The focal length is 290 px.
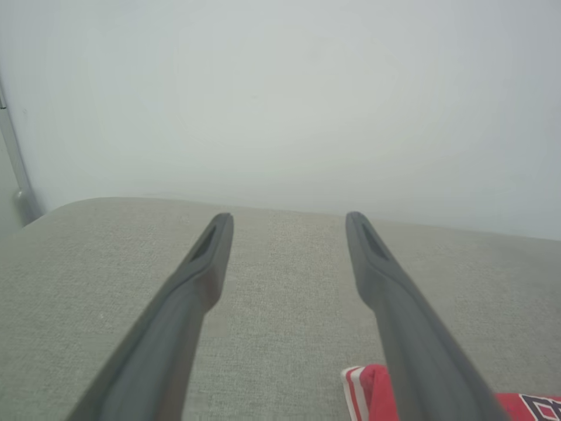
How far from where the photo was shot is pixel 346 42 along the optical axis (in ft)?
1.765

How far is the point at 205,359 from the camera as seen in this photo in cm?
24.2

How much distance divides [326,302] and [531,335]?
0.727 feet

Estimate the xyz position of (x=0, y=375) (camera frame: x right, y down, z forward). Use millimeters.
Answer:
(-214, 126, 223)

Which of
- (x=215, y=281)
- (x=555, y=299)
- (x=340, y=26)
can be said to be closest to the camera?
(x=215, y=281)

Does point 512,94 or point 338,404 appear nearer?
point 338,404

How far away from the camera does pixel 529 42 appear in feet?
1.691

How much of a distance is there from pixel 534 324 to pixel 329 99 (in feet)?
1.638

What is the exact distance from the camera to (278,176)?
2.216 ft

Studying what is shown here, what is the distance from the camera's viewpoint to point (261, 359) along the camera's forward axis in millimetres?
246

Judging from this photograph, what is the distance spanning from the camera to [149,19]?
53.8 cm

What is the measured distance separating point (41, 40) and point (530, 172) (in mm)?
1112

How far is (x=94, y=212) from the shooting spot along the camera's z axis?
45.0cm

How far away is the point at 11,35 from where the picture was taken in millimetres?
561

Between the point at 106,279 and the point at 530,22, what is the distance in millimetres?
830

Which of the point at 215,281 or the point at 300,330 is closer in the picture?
the point at 215,281

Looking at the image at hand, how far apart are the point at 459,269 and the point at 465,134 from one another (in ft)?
1.258

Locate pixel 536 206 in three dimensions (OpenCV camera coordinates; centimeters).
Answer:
(66.0, -1.0, 68.1)

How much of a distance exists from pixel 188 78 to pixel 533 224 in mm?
921

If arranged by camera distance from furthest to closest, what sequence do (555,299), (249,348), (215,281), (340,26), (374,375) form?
1. (340,26)
2. (555,299)
3. (249,348)
4. (374,375)
5. (215,281)

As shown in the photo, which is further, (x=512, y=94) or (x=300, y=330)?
(x=512, y=94)

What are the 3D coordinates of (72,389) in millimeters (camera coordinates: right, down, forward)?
(-154, 132, 218)

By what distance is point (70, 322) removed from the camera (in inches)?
10.51
